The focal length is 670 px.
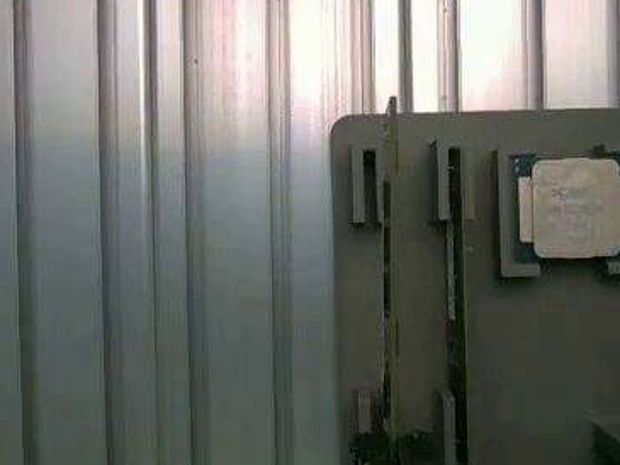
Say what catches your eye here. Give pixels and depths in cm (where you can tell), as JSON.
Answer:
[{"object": "holder block", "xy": [552, 403], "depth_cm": 29.8}, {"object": "ram", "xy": [391, 246]}, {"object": "square processor", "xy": [573, 206], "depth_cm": 28.5}]

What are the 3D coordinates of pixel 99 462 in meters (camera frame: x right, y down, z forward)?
(-0.099, 0.108, 0.318)

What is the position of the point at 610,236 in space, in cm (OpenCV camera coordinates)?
(13.1, 0.2, 28.4)

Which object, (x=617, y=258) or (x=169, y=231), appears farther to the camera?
(x=169, y=231)

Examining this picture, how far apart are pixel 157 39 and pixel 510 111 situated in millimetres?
167

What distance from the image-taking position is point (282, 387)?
31.4cm

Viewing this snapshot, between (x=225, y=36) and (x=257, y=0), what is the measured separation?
23mm

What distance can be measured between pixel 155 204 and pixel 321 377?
0.112 m

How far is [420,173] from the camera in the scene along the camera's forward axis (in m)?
0.302

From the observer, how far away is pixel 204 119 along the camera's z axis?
0.316 metres

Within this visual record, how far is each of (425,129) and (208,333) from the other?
0.452 feet

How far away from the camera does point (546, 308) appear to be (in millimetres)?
297

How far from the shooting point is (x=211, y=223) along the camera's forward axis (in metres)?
0.315

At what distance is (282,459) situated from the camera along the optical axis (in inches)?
12.34

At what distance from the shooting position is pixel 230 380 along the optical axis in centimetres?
31.4

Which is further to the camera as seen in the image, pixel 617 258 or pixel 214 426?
pixel 214 426

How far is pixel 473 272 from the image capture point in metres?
0.299
